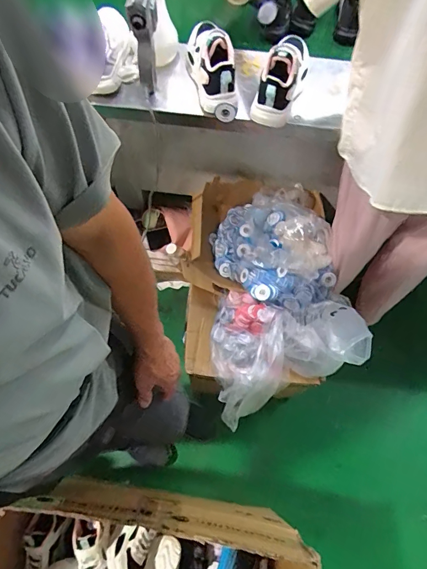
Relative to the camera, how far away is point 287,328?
1024 millimetres

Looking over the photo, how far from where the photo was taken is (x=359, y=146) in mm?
812

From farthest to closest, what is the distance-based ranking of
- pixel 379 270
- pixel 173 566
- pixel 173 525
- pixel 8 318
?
pixel 379 270, pixel 173 566, pixel 173 525, pixel 8 318

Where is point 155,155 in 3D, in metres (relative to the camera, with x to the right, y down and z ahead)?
(-0.169, -0.374, 1.095)

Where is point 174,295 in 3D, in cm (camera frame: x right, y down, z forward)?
(-14.6, 4.0, 141.6)

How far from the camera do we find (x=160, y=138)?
1016 mm

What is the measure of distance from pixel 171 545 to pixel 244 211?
98.3 centimetres

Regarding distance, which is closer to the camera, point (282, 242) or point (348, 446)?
point (282, 242)

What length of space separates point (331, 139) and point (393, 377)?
36.03 inches

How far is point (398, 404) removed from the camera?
1311mm

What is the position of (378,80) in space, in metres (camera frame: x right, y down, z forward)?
(0.314, -0.389, 0.721)

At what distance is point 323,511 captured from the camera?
1.210 meters

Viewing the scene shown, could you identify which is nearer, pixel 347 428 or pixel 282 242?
pixel 282 242

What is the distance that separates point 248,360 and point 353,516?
0.673 meters

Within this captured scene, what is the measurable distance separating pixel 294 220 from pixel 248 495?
0.892 meters

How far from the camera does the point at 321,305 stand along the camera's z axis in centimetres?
105.7

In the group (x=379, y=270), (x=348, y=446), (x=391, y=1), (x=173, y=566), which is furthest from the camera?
(x=348, y=446)

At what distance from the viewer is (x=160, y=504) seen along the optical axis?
844 mm

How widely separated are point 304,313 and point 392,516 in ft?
2.444

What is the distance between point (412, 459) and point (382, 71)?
1185 mm

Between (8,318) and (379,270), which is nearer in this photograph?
(8,318)

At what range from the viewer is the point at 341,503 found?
1.225m

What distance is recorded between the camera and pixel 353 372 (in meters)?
1.363
